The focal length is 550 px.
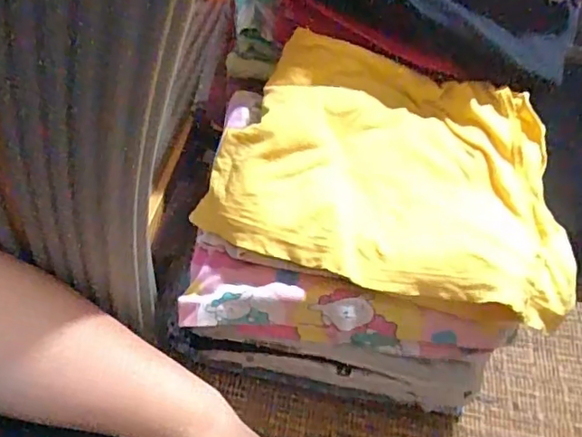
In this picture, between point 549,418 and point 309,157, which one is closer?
point 309,157

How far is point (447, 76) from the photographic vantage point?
0.455 metres

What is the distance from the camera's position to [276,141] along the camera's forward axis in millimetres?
397

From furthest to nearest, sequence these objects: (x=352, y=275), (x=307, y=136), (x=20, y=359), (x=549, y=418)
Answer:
1. (x=549, y=418)
2. (x=307, y=136)
3. (x=352, y=275)
4. (x=20, y=359)

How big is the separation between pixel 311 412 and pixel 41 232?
28.5cm

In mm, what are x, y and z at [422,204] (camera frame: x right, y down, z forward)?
(98, -11, 414)

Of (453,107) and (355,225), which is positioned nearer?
(355,225)

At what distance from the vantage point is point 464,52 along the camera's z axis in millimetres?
444

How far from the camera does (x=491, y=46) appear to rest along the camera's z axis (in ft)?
1.448

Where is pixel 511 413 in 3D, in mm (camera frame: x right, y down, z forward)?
(206, 182, 517)

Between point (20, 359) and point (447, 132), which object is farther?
point (447, 132)

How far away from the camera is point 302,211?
1.277 ft

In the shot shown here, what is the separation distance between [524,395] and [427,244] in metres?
0.243

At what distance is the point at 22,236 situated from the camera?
32.7 cm

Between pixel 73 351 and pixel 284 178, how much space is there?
18.2 cm

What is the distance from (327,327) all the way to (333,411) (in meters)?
0.134

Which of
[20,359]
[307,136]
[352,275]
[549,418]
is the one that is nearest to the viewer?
[20,359]

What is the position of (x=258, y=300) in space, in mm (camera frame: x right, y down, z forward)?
(-22, 57, 378)

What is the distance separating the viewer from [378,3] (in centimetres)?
43.0

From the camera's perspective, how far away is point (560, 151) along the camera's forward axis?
66.7 centimetres

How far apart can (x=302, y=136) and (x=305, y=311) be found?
0.132 m

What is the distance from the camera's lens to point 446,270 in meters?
0.373

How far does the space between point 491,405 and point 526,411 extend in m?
0.034
